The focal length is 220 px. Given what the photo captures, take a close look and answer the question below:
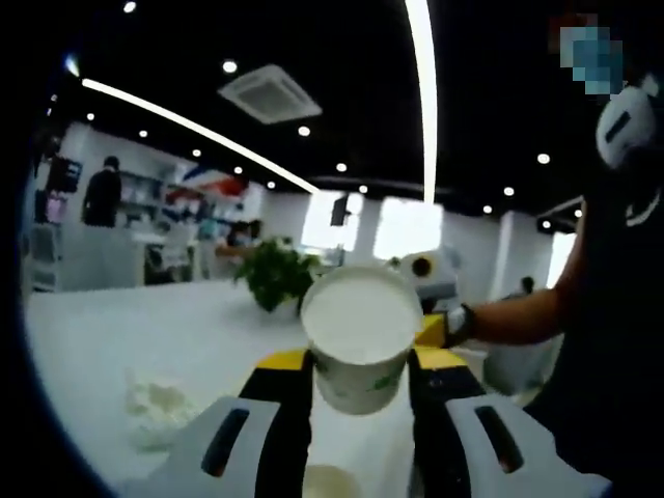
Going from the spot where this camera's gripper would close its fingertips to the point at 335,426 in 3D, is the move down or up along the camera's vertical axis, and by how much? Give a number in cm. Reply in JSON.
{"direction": "down", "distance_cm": 29.1}

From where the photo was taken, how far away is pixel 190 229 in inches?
91.49

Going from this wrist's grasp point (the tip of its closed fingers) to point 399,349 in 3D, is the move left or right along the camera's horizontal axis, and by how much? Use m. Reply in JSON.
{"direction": "right", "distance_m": 0.022}

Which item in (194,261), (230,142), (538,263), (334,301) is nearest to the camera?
(334,301)

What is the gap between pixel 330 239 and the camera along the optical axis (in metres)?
5.96

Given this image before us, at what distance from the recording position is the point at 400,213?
18.437ft

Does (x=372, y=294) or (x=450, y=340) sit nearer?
(x=372, y=294)

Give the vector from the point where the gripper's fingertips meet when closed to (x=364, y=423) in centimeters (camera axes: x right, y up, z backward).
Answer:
(2.3, -30.1, -23.9)

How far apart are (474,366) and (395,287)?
129.9 centimetres

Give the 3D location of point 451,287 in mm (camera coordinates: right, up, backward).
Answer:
(118, -40, -249)

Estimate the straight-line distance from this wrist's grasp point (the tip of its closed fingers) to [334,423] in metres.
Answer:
0.37

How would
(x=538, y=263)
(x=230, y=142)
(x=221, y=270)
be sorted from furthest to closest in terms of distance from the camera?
(x=538, y=263) > (x=230, y=142) > (x=221, y=270)

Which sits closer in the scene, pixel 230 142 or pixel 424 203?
pixel 230 142

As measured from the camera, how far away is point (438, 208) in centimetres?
534.3

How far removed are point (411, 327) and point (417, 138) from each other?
3.35 metres

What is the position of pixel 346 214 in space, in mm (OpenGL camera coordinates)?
(-86, 405, -2170)

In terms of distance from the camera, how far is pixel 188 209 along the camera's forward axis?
13.394 ft

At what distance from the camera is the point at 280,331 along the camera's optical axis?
2.448 feet

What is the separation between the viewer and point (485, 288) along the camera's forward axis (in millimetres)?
4768

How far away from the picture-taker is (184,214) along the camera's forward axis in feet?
13.09

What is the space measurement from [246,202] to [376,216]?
12.280ft

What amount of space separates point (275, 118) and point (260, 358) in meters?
2.72

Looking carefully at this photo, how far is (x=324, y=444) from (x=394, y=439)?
0.459 feet

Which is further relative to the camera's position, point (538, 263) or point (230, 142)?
point (538, 263)

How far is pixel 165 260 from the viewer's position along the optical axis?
1930 millimetres

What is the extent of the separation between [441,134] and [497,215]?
3.42m

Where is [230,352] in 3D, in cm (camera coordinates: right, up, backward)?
(-35.3, -27.6, -51.4)
